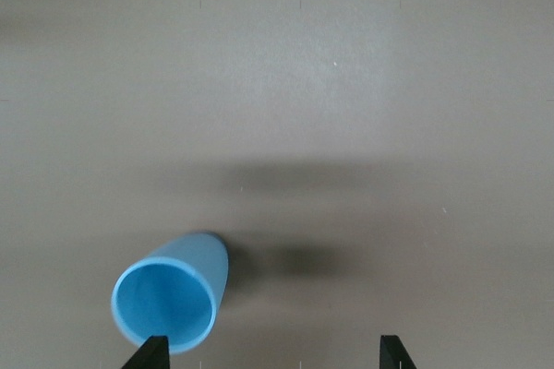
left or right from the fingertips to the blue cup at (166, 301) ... left
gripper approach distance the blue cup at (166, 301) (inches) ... 6.6
